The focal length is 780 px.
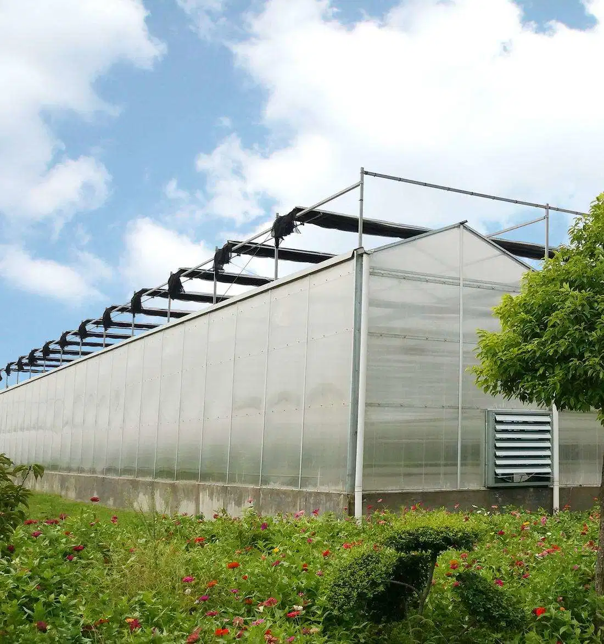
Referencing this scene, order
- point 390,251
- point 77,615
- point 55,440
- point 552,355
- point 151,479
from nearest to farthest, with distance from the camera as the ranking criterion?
point 77,615 → point 552,355 → point 390,251 → point 151,479 → point 55,440

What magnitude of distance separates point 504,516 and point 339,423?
9.95 feet

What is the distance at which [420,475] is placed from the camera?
531 inches

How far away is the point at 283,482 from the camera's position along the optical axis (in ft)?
47.6

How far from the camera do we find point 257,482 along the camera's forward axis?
15484 millimetres

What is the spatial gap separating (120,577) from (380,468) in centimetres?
692

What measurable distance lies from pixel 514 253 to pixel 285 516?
11637 millimetres

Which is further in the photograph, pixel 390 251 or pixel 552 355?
pixel 390 251

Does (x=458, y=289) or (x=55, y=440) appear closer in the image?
(x=458, y=289)

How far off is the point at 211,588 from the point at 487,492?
872 cm

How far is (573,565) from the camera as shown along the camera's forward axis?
315 inches

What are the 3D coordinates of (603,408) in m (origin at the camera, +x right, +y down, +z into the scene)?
(3.19, 0.92, 8.20)

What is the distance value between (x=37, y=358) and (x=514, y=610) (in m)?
37.7

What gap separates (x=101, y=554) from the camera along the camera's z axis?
7652 mm

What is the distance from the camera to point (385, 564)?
630cm

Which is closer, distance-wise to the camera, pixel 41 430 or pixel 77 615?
pixel 77 615

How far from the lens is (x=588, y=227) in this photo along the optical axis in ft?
28.0

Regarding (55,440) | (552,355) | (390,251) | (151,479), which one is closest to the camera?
(552,355)

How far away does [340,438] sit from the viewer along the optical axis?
1302 centimetres

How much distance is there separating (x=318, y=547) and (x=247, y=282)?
13733 mm

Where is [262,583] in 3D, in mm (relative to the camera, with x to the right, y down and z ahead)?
(-358, 2353, 6973)

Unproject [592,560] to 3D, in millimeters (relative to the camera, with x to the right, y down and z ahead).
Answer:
(3090, 2538, 8266)

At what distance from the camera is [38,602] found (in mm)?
6137
